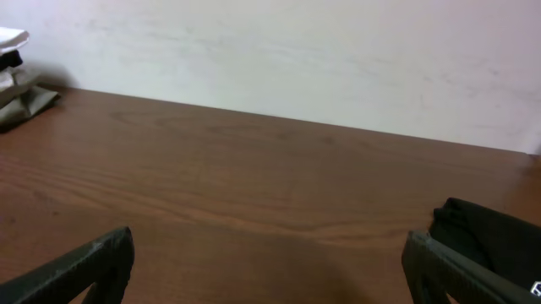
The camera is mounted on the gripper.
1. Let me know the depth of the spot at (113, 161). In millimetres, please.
About 402mm.
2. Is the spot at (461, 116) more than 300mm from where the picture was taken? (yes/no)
Yes.
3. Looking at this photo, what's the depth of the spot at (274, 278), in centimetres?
About 27.2cm.
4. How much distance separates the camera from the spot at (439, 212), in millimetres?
About 377mm.
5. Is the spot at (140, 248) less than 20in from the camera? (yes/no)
Yes.
